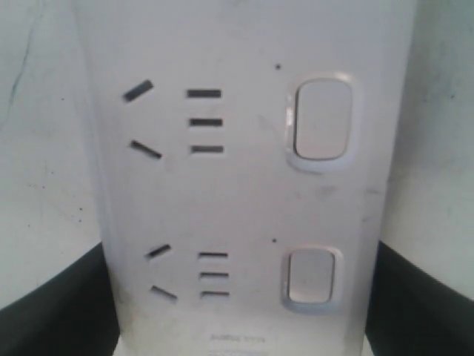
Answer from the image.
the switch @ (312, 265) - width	0.4 in
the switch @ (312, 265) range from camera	3.2 in
